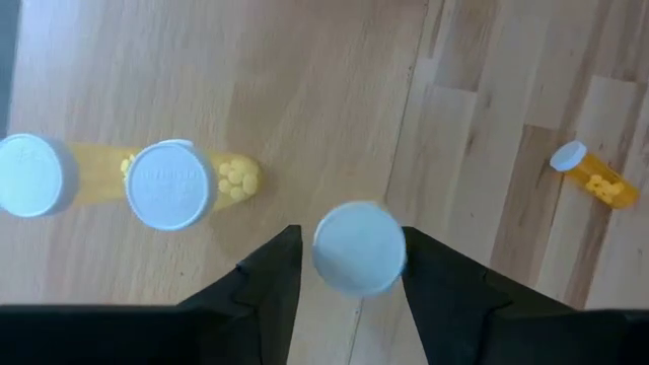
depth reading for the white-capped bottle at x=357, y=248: 9 cm
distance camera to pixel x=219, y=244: 16 cm
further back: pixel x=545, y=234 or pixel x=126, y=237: Pixel x=545, y=234
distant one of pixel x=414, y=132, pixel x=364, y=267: Pixel x=414, y=132
